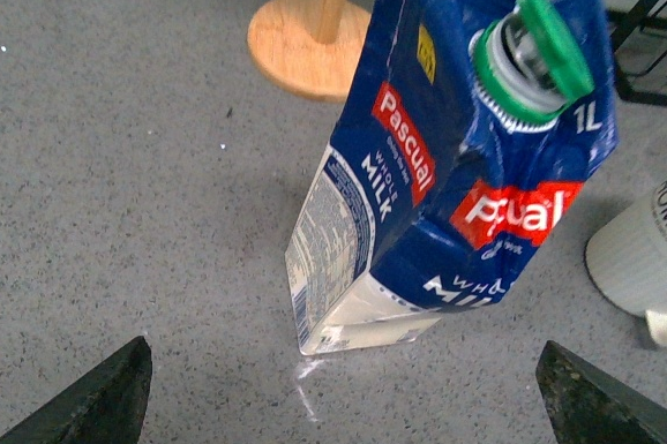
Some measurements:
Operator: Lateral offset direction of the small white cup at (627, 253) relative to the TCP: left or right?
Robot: right
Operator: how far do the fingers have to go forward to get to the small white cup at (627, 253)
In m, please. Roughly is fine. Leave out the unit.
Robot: 0.19
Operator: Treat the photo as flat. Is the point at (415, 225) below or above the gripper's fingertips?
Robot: above
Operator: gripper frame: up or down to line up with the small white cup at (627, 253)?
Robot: down
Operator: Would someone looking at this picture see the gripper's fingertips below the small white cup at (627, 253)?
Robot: yes
